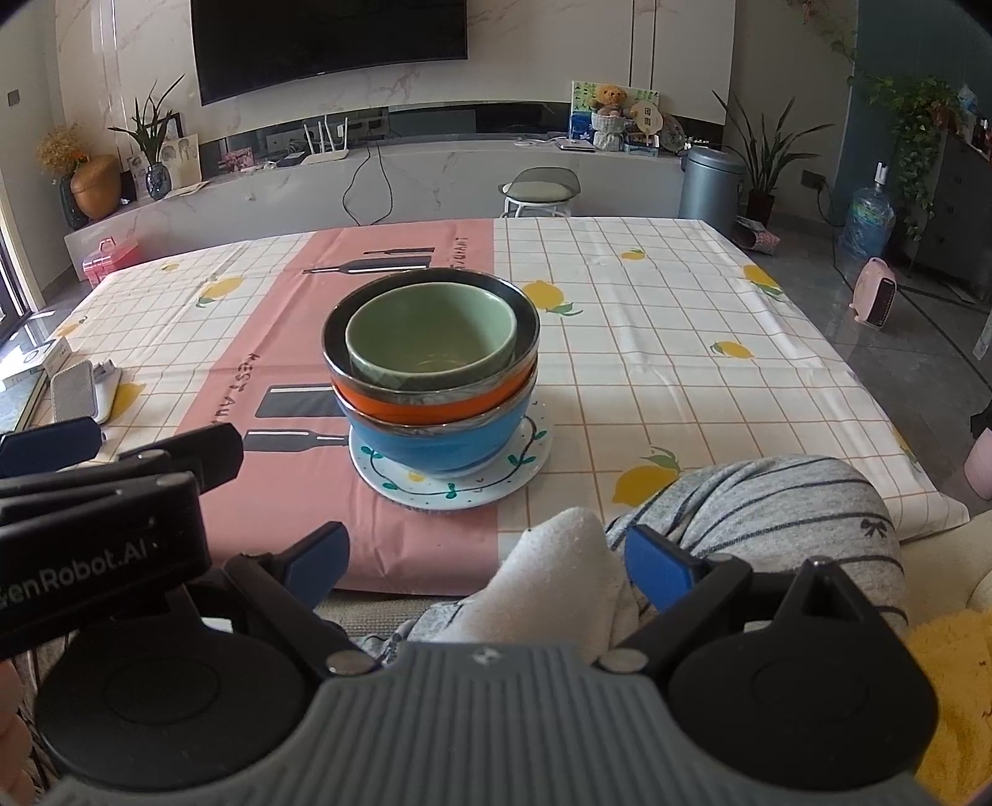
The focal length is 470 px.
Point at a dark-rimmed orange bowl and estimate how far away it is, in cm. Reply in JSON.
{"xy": [434, 397], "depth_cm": 22.4}
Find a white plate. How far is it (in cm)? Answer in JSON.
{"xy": [397, 478], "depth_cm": 29.7}
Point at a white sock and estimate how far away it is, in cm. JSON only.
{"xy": [558, 571], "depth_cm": 16.1}
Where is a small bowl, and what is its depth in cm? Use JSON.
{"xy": [431, 338], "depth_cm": 28.7}
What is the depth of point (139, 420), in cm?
37.2
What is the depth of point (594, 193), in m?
1.699
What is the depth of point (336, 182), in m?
1.652
